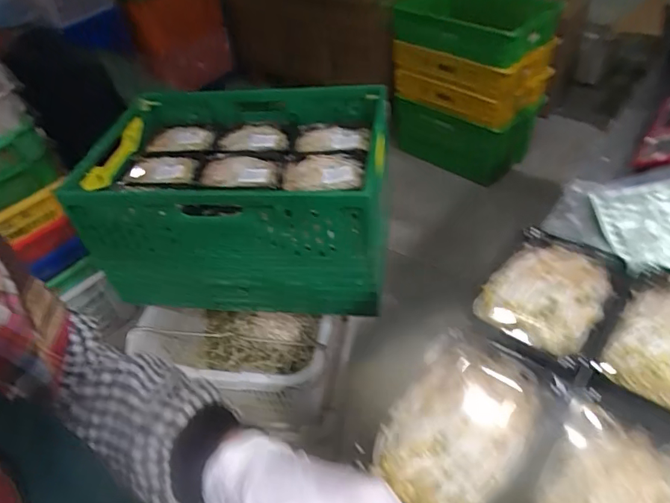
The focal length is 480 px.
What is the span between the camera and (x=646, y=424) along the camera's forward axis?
0.400 meters

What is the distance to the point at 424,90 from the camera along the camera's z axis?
6.985ft

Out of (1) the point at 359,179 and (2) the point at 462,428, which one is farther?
(1) the point at 359,179

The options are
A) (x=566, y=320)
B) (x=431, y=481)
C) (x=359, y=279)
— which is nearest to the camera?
(x=431, y=481)

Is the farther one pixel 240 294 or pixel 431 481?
pixel 240 294

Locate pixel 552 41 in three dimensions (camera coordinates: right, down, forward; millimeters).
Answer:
(883, -852, 1935)

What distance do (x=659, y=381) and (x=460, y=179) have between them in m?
2.035

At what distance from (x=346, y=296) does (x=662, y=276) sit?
22.86 inches

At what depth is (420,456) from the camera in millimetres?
387

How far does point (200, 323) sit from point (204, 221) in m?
0.470

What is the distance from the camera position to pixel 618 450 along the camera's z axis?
38.2cm

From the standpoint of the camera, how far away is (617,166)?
937 millimetres

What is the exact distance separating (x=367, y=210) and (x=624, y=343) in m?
0.458

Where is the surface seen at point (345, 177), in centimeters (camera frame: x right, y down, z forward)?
(2.1, -15.2, 98.4)

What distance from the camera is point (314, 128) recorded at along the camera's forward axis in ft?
3.722

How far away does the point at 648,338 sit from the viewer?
0.455m

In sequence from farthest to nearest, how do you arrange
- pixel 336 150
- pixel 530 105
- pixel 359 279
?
1. pixel 530 105
2. pixel 336 150
3. pixel 359 279

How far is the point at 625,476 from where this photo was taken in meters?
0.364

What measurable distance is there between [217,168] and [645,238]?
2.726ft

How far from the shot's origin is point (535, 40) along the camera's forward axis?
6.062ft

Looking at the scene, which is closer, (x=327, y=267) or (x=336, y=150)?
(x=327, y=267)

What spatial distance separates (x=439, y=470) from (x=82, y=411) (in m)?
0.267

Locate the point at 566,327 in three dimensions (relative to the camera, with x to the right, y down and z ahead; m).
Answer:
(0.225, 0.074, 0.465)
